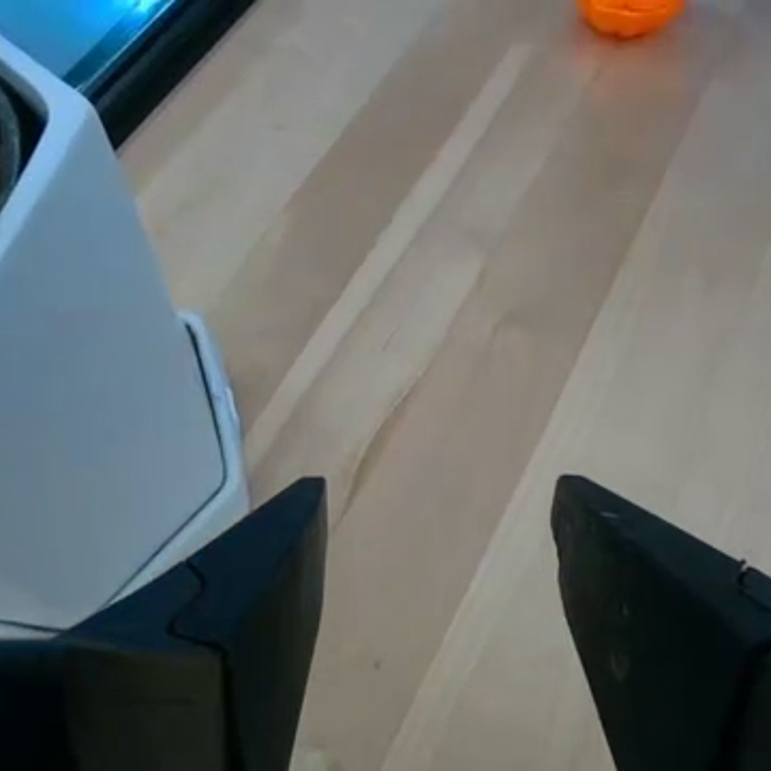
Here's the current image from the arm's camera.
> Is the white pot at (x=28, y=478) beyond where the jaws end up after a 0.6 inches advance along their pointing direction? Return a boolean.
True
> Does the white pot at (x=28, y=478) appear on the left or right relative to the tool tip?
Left.
